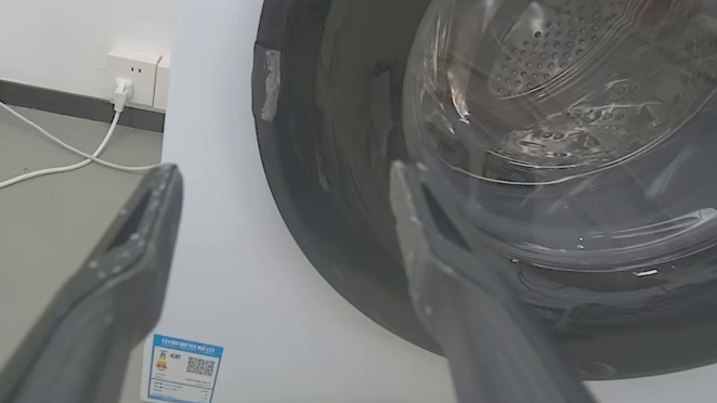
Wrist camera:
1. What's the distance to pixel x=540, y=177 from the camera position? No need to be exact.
48 cm
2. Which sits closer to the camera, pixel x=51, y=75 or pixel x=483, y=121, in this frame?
pixel x=483, y=121
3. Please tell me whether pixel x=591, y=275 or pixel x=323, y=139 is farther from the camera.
pixel x=591, y=275
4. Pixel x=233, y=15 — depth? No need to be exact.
33 cm
